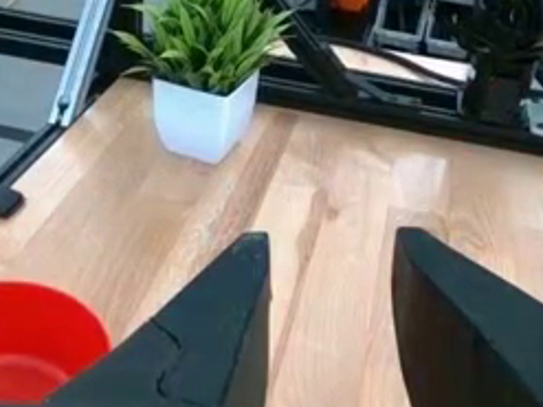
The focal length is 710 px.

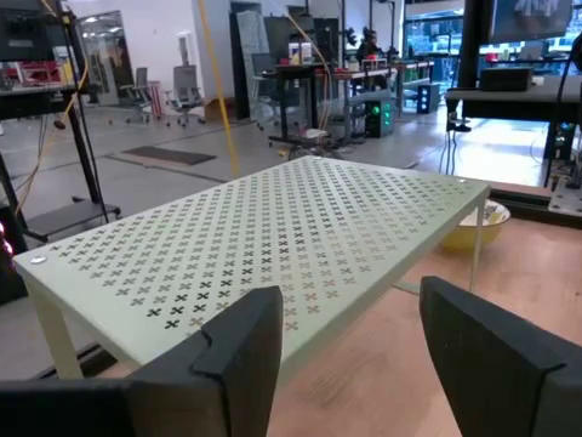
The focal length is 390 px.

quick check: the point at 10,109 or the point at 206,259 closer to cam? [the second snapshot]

The point at 206,259

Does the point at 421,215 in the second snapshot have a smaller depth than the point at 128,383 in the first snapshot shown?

No

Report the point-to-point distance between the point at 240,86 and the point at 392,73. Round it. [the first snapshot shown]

0.25 m

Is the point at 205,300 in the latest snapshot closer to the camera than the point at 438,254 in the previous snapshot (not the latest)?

No

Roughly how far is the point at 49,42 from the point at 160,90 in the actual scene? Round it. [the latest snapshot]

3.50 m

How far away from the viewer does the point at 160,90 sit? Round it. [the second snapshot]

5.55 m

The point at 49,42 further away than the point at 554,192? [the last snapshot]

Yes

